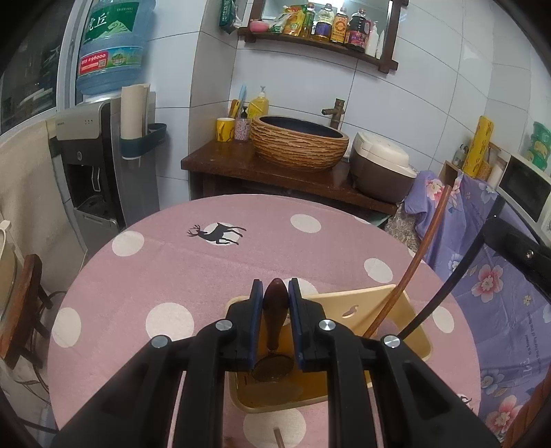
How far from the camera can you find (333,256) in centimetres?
40.2

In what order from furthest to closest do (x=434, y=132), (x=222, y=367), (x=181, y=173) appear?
1. (x=434, y=132)
2. (x=181, y=173)
3. (x=222, y=367)

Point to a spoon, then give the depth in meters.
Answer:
(274, 306), 0.112 meters

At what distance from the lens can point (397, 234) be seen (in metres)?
0.712

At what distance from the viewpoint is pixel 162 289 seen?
0.910 ft

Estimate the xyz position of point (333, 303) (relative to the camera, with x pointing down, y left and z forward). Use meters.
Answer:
(0.052, -0.042, 0.144)

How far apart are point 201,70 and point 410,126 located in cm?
103.2

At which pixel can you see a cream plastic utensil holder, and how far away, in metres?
(358, 303), 0.153 metres

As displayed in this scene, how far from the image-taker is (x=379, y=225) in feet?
2.441

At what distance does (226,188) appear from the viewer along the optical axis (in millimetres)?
776

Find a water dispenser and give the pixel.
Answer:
[90,165]

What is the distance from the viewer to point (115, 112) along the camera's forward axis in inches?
16.16

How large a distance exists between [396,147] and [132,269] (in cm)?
81.3

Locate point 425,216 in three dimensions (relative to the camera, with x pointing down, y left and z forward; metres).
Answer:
(-0.053, -0.532, 0.617)

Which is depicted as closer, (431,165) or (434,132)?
(434,132)

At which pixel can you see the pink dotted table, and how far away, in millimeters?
[172,272], 306 millimeters

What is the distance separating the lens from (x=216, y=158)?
2.322 feet

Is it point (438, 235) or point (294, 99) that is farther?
point (294, 99)

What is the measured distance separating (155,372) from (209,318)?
229mm

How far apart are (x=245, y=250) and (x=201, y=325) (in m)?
0.162

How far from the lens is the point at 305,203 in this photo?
54.7cm
